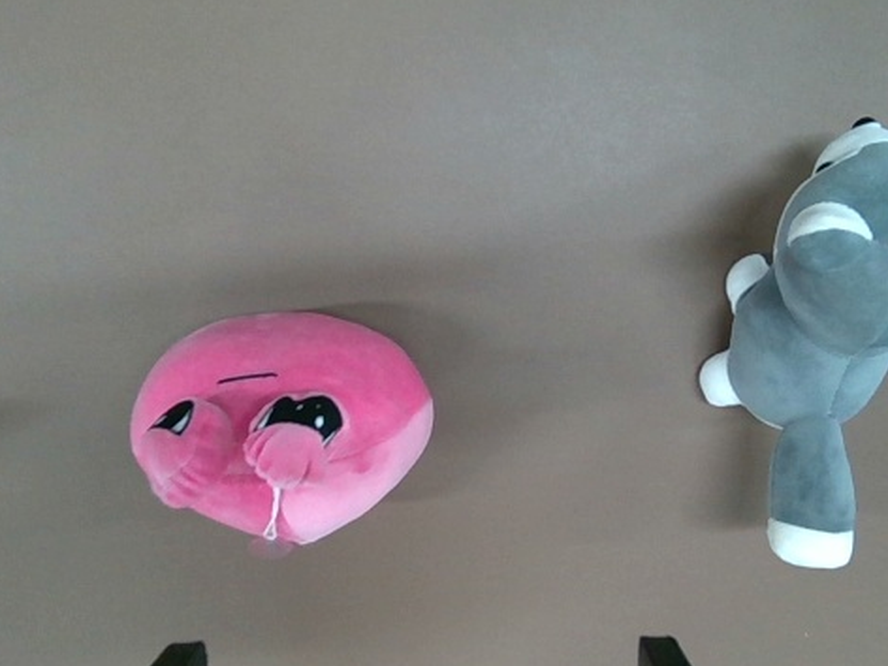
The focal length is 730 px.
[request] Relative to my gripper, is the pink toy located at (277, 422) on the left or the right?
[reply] Left
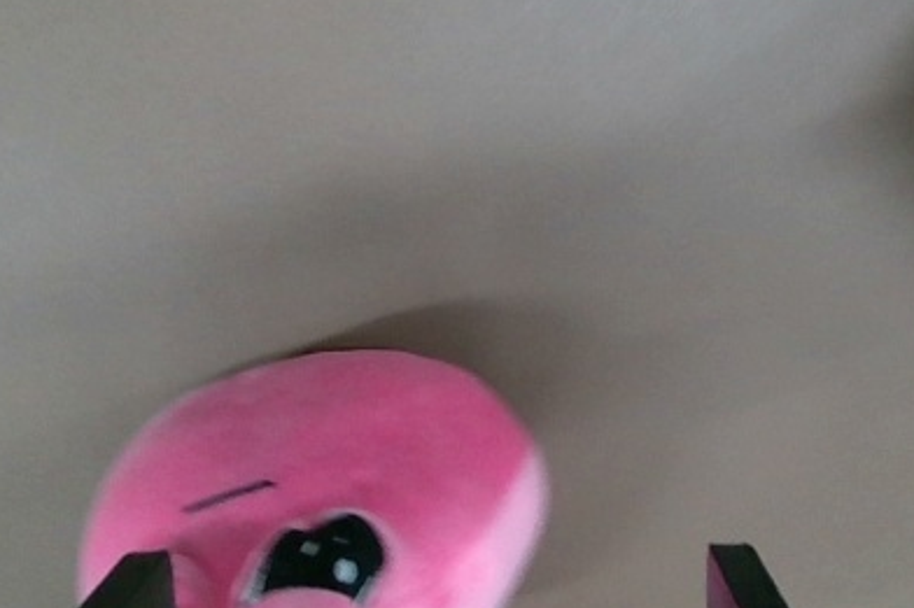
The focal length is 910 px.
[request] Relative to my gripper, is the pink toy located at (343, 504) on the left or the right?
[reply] Left
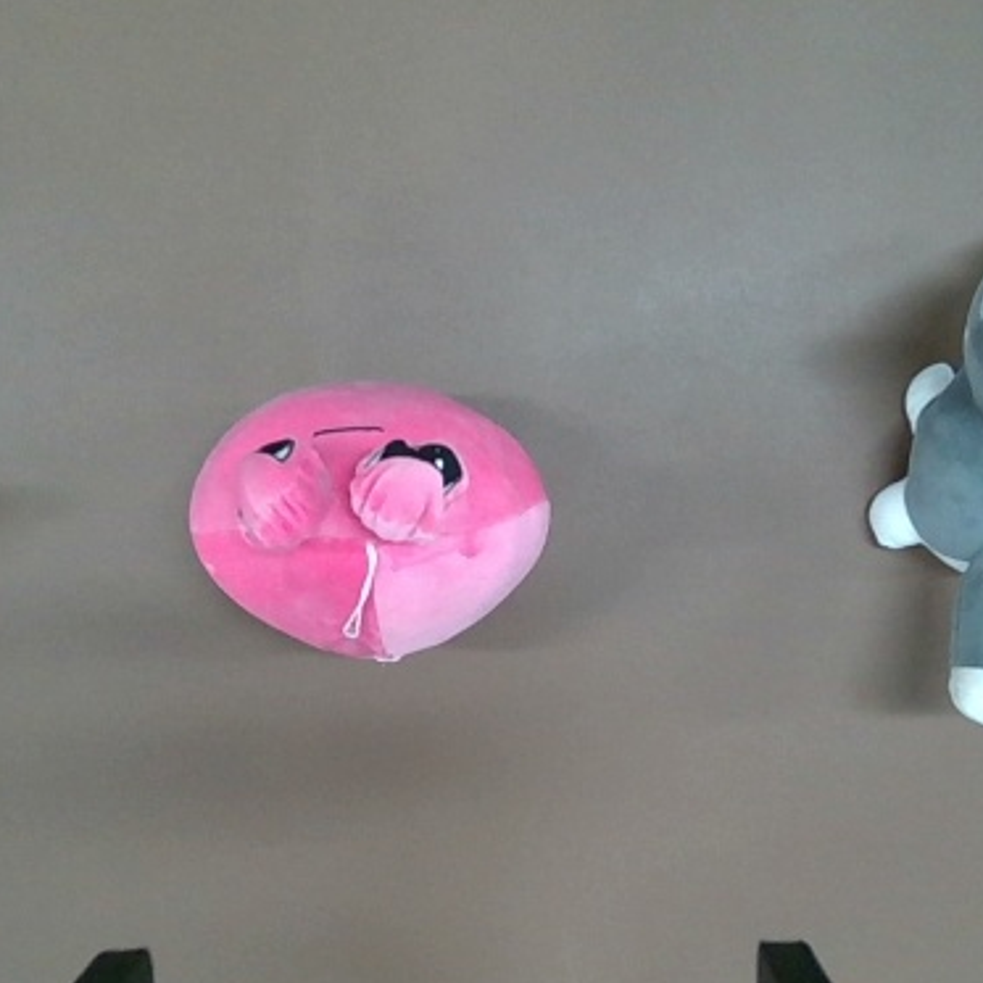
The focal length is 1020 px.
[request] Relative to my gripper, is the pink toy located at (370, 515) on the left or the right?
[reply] Left
